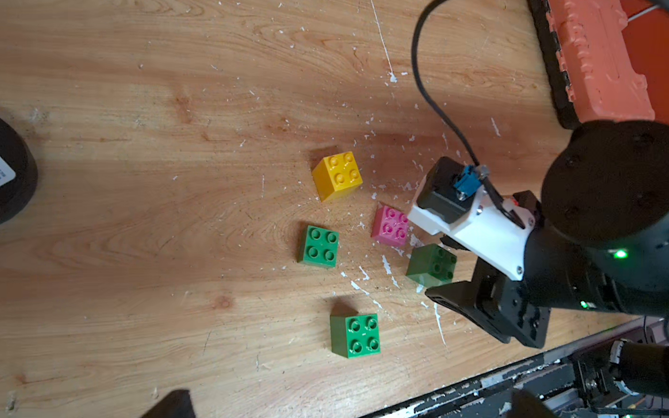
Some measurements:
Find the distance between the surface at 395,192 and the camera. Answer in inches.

Approx. 14.3 in

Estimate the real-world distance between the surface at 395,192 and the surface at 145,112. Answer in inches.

Approx. 9.9 in

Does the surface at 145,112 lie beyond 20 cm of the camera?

Yes

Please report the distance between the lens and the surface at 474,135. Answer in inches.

Approx. 17.1 in

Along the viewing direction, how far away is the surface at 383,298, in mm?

Approx. 326 mm

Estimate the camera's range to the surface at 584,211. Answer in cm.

Approx. 15.8 cm

